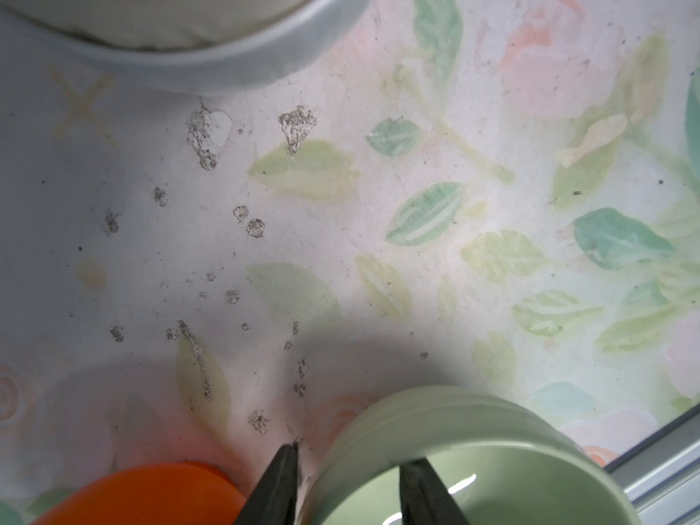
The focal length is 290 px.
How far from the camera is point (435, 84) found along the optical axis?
116 mm

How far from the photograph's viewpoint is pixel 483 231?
0.417 ft

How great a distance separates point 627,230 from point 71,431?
0.906 feet

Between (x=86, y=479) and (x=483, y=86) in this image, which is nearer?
(x=483, y=86)

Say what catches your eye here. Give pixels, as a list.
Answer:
- orange bowl (141, 491)
- pale green bowl (460, 408)

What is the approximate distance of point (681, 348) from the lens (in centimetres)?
14.1

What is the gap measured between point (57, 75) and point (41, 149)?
2.7 cm

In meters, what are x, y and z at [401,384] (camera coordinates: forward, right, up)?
(0.141, 0.025, -0.056)

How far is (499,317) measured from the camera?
0.443 feet

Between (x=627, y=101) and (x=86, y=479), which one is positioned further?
(x=86, y=479)

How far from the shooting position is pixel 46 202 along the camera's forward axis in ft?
0.400

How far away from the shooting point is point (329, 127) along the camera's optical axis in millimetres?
118

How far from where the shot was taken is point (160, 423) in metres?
0.143

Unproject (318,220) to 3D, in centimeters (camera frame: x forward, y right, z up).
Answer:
(12.5, -1.3, 1.6)

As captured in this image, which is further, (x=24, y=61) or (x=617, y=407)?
(x=617, y=407)

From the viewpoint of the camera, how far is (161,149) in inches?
4.68

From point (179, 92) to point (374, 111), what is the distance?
0.242ft

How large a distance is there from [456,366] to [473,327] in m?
0.020
